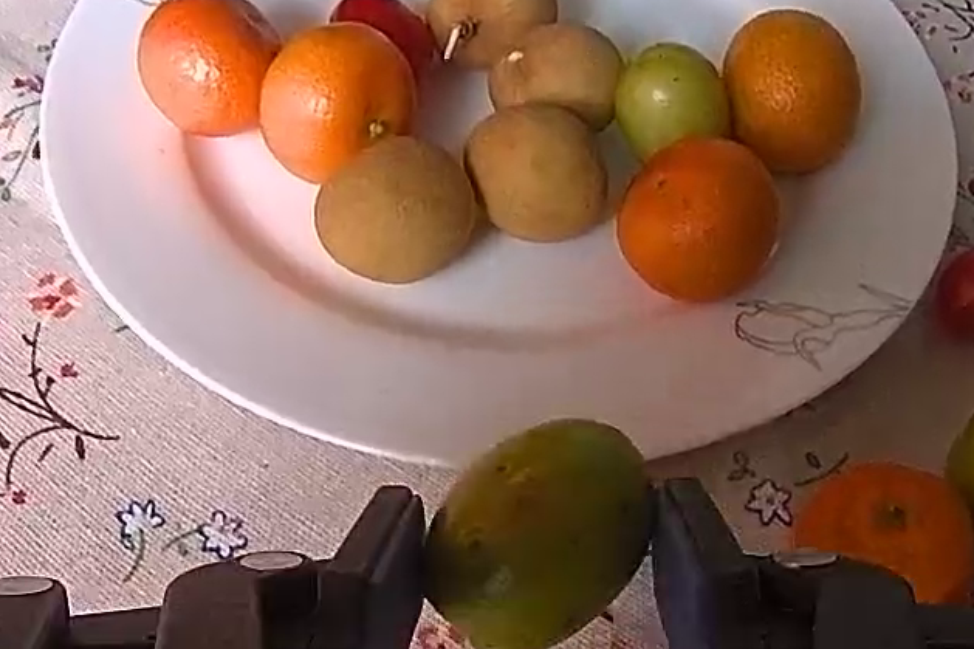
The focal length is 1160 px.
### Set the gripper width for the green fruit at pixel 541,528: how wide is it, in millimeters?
34 mm.

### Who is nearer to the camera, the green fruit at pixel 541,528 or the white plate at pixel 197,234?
The green fruit.

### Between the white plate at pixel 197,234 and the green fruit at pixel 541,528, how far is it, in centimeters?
10.7 cm.

